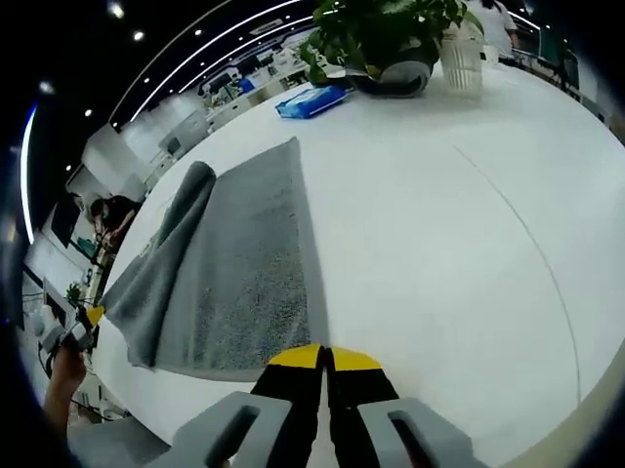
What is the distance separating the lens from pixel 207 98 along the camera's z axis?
12.277 ft

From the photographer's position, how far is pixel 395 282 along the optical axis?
126 mm

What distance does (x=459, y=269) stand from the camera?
0.366 feet

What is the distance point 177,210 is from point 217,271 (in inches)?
8.07

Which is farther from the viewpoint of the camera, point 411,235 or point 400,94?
point 400,94

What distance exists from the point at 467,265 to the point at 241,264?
186mm

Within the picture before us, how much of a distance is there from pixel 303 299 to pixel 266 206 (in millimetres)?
127

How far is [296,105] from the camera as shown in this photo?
1.147ft

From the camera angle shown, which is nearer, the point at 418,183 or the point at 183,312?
the point at 418,183

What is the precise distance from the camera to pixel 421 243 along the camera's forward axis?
13.3 centimetres

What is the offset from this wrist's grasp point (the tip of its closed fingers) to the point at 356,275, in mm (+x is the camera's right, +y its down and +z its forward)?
(12, -38, 12)

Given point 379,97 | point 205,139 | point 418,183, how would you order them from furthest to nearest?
point 205,139 → point 379,97 → point 418,183

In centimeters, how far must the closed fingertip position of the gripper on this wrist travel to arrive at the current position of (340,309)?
1.7

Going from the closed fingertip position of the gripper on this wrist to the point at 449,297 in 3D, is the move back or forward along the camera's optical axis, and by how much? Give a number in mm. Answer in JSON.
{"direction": "back", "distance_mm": 22}

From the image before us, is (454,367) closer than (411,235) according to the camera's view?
Yes

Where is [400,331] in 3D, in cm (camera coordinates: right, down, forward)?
(4.6, 4.7, 10.8)

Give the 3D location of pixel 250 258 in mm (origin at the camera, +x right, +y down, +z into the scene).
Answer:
(-67, 8, 184)

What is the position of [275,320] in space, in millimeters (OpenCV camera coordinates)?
(-33, 50, 140)

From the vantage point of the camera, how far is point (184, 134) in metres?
1.742

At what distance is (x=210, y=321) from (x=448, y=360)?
0.621 ft

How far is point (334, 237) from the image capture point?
0.165 meters

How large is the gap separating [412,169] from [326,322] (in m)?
0.158

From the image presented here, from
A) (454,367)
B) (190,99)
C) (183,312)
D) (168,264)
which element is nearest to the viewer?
(454,367)

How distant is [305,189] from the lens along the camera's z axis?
0.712 ft

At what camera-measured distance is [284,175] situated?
0.818 feet

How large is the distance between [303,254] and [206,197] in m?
0.255

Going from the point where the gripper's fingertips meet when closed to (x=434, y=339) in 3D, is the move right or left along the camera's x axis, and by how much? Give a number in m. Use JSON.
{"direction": "right", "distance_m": 0.052}
